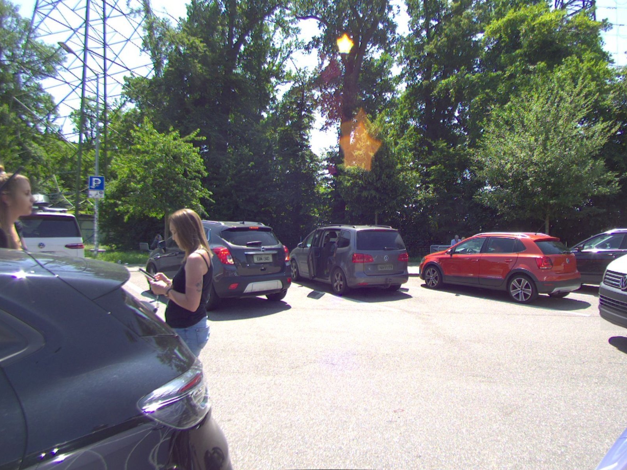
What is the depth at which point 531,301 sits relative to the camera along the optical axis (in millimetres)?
8072

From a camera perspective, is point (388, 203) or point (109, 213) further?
point (109, 213)

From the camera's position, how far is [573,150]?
15102 mm

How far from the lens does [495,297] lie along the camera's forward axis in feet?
28.5

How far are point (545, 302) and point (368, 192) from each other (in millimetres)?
10264

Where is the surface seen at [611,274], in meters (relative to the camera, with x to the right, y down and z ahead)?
(4.18, 0.53, 5.26)

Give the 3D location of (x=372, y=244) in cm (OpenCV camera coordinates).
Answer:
(145, 21, 944)

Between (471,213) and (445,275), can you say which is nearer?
(445,275)

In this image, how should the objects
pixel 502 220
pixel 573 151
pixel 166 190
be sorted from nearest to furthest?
pixel 573 151, pixel 166 190, pixel 502 220

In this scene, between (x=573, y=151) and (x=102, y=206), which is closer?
(x=573, y=151)

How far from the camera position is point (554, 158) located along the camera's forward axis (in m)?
15.7

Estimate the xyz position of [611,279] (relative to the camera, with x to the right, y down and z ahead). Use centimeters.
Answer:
(413, 59, 520)

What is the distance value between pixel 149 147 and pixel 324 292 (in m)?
13.4

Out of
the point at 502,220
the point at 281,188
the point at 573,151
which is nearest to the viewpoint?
the point at 573,151

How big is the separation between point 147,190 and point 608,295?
1728cm

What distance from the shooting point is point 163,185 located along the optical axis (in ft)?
60.5

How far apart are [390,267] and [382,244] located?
22.4 inches

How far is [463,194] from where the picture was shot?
80.3ft

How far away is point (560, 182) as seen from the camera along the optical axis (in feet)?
52.1

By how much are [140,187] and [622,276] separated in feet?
57.8

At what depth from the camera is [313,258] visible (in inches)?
368

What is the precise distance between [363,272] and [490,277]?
2945 mm

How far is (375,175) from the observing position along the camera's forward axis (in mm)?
17248
